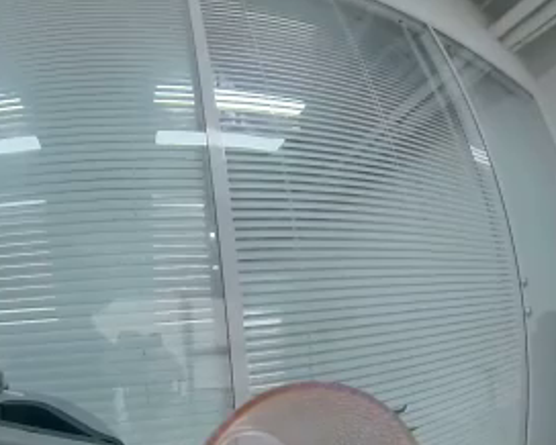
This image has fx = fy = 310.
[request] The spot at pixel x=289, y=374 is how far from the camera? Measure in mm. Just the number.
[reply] 570
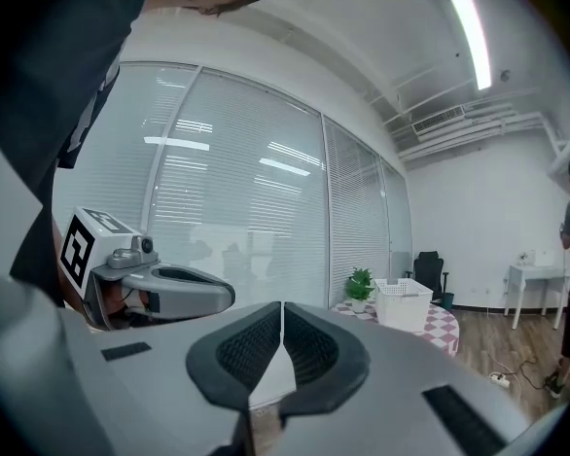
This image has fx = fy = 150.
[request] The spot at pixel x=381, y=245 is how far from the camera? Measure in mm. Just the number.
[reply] 1478
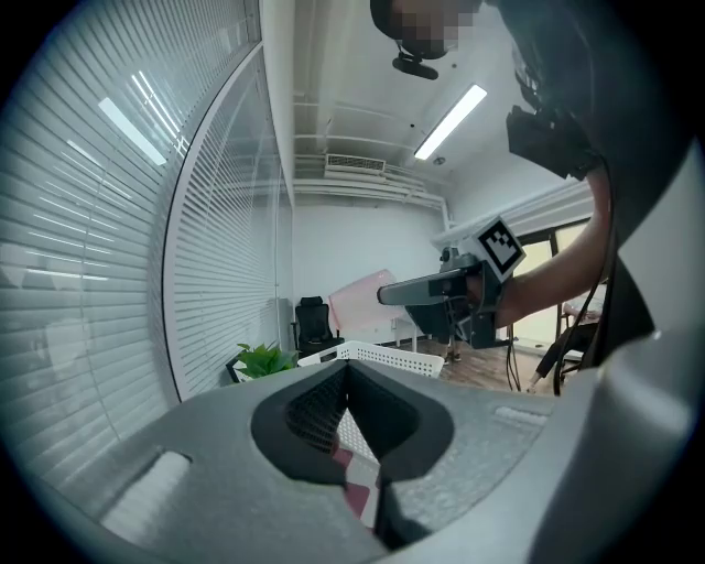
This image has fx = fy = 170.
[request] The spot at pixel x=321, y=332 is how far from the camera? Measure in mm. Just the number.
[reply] 2415
